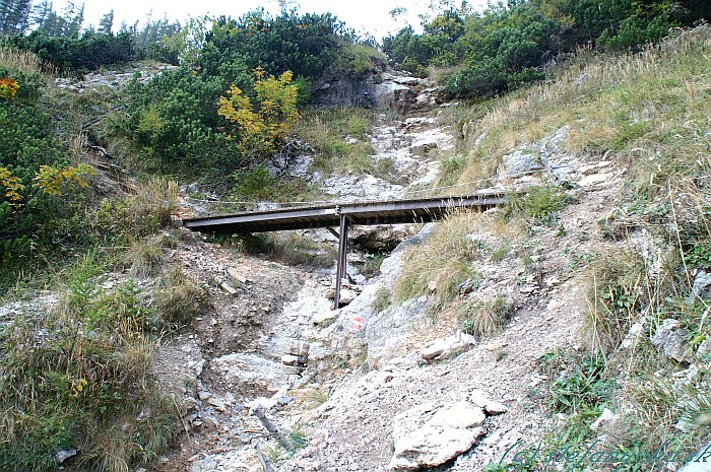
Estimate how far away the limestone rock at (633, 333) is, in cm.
308.8
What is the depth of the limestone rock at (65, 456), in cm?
479.7
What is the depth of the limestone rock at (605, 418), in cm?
268.7
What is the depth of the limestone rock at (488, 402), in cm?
336.4
